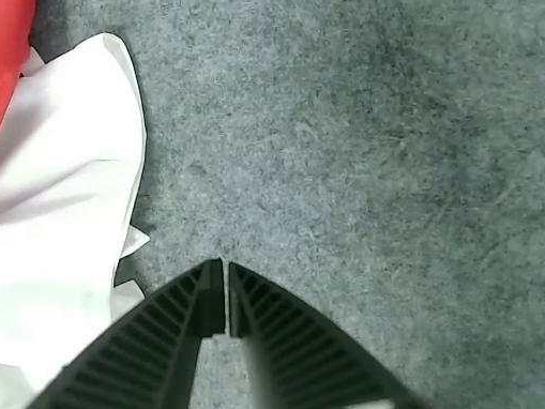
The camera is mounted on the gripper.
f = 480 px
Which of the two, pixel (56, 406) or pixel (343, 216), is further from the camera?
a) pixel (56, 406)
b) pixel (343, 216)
b
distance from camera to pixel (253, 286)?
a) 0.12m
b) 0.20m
a
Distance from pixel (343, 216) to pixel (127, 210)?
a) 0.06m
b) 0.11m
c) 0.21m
b
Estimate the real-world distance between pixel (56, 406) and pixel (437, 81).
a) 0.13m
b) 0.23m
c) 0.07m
b
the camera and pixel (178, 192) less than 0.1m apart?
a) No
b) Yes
a
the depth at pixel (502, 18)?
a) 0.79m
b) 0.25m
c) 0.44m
b
